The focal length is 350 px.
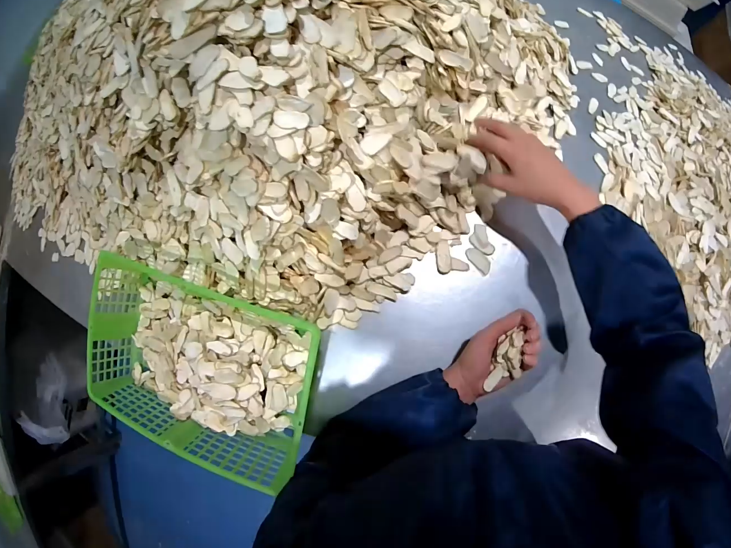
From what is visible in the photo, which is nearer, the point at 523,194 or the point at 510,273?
the point at 523,194

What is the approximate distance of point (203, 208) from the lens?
37.4cm

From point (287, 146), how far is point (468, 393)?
0.335m

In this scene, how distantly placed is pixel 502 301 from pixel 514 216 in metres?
0.119

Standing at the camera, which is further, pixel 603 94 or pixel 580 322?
pixel 603 94

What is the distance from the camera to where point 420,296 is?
0.441 metres

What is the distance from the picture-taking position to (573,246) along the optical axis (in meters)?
0.318

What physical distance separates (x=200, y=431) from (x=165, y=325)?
0.155m

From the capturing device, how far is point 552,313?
0.420m

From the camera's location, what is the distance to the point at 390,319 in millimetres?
445

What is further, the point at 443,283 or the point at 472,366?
the point at 443,283

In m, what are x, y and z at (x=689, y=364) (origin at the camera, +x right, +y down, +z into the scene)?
(0.297, 0.086, 0.205)

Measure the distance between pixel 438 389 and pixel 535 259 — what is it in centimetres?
22.3

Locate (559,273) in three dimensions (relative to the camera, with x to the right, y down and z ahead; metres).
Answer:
(0.268, -0.002, 0.424)

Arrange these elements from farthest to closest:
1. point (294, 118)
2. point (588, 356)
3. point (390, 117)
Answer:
point (588, 356)
point (390, 117)
point (294, 118)

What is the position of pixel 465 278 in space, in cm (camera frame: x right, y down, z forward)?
(13.1, 0.5, 43.7)

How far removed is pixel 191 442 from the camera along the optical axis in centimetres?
37.7

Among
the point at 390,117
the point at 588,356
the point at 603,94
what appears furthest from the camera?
the point at 603,94

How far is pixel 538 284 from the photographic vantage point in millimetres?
425

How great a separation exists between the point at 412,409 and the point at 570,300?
27.0cm

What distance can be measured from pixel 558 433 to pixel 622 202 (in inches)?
14.74

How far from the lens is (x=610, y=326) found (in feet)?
0.962

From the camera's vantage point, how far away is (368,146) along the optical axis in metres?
0.363
